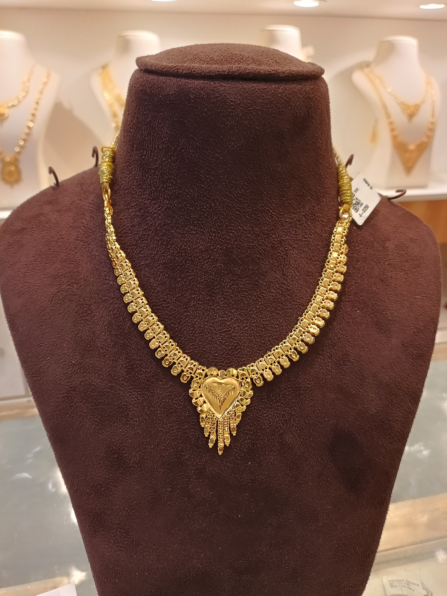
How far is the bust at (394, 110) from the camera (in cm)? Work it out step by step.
Opposite edges: (389, 36), (412, 187)
Actual size ≈ 38.3 cm
Size in pixels = sqrt((412 - 389)^2 + (187 - 36)^2) = 153 px
Focal length ≈ 460 px
Distance from the camera = focal length * actual size / size in pixels = 460 * 38.3 / 153 = 115.2 cm
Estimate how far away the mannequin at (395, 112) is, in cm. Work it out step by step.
Opposite edges: (388, 36), (410, 186)
Actual size ≈ 38.0 cm
Size in pixels = sqrt((410 - 388)^2 + (186 - 36)^2) = 152 px
Distance from the camera = focal length * actual size / size in pixels = 460 * 38.0 / 152 = 115.0 cm
